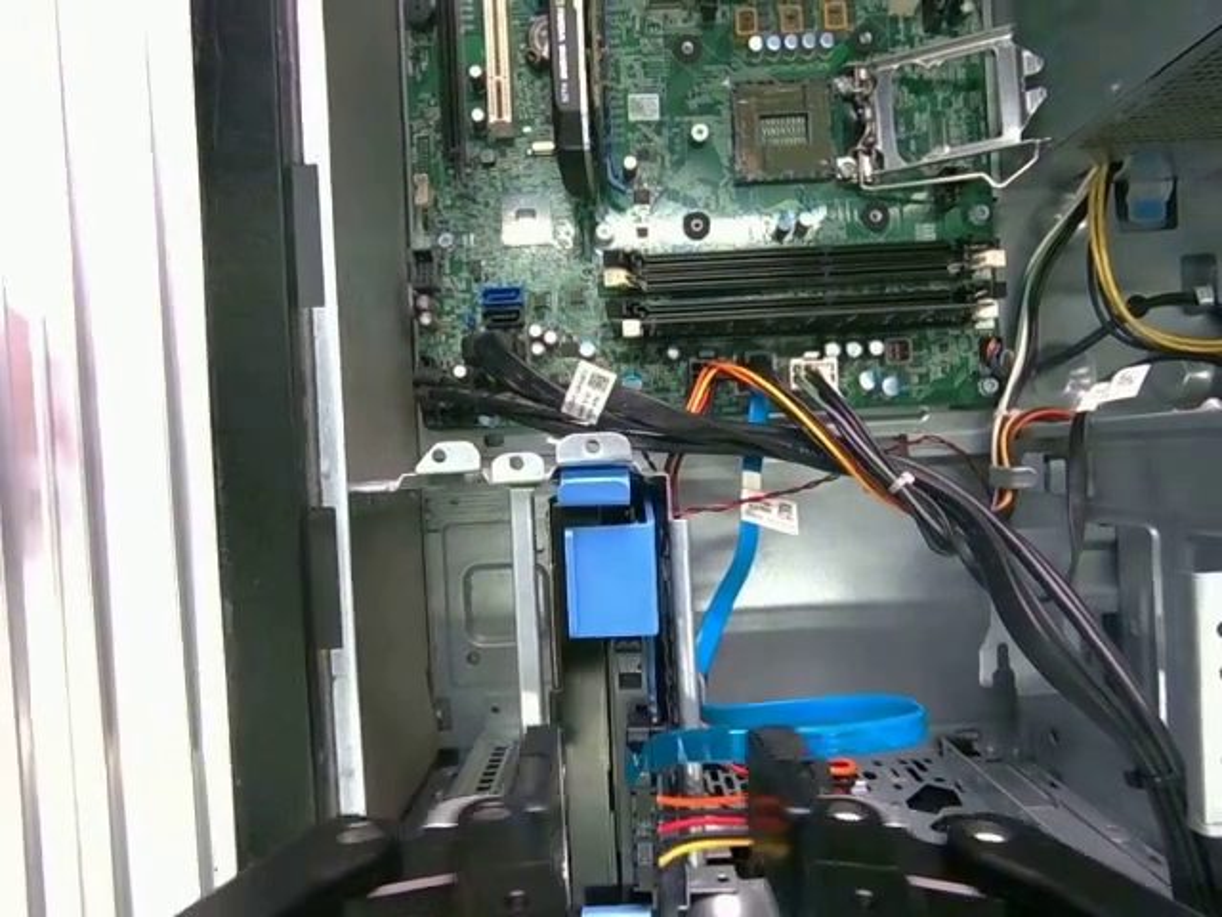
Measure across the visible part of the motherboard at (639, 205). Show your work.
True span ≈ 24.4 cm
Edges: (411, 205), (991, 205)
Span in the image = 991 - 411 = 580 px
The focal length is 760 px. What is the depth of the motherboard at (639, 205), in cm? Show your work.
Depth = focal length * true span / span in the image = 760 * 24.4 / 580 = 32.0 cm
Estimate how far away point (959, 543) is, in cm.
25.5
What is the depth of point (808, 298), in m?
0.307
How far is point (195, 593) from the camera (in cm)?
34.2
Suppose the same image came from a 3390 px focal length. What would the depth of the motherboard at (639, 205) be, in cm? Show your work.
Depth = focal length * true span / span in the image = 3390 * 24.4 / 580 = 142.6 cm
